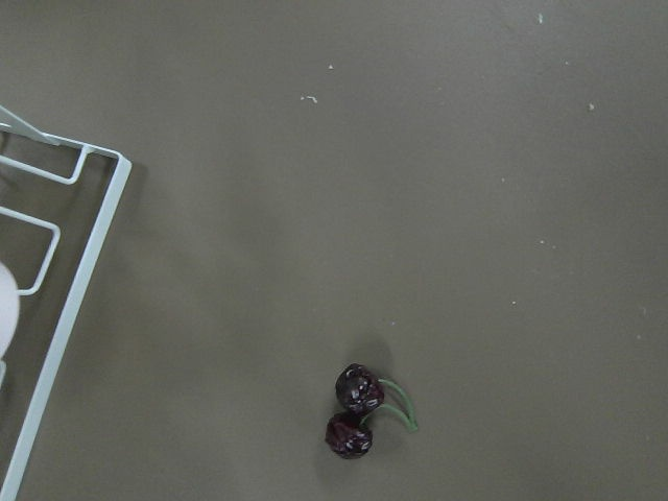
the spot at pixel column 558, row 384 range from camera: 28.5 cm
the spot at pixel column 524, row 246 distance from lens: 30.1 cm
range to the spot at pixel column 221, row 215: 31.3 cm
